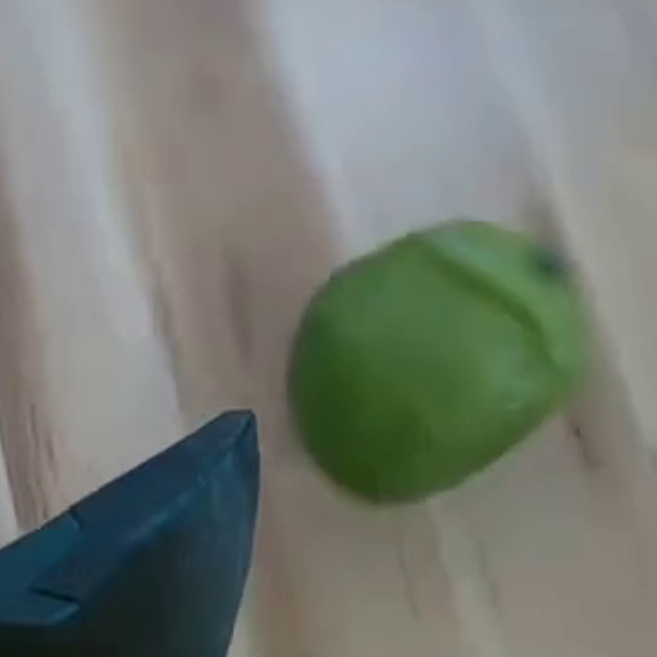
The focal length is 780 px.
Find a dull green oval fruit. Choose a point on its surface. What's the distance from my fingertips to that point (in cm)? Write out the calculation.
Where the fingertips would meet: at (477, 442), depth ~ 10.9 cm
Dull green oval fruit: at (436, 364), depth ~ 12.5 cm
Forward = object depth - fingertip depth = 12.5 - 10.9 = 1.6 cm
Right of the fingertips ~ -0.5 cm
Down from the fingertips ~ -1.0 cm
Straight-line distance = sqrt(forward**2 + right**2 + down**2) = sqrt(1.6**2 + (-0.5)**2 + (-1.0)**2) = 2.0 cm
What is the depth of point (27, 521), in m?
0.168
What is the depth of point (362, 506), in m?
0.155
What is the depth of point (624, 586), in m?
0.143
